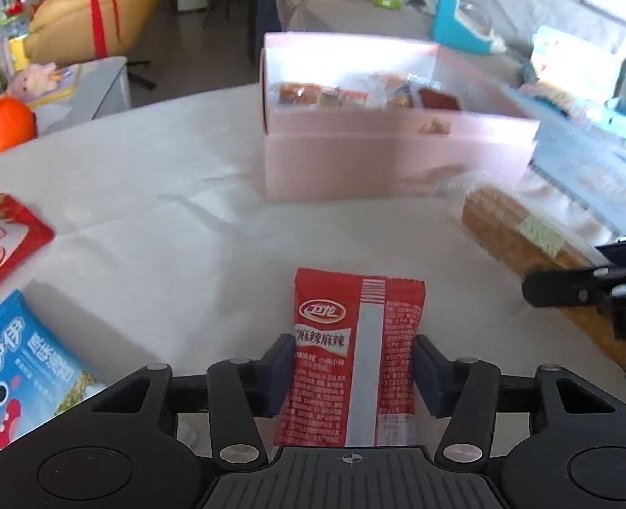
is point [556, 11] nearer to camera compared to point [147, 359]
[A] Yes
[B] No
[B]

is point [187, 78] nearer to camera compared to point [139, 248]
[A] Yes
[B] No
[B]

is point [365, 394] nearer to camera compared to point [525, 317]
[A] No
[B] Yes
[B]

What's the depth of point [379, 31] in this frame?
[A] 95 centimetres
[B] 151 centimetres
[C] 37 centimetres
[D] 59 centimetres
[A]

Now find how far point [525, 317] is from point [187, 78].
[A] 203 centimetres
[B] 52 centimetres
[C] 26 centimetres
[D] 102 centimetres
[A]

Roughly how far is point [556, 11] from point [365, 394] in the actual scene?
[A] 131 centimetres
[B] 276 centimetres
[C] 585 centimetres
[A]

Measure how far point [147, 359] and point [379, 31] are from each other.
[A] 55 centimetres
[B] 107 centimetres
[B]

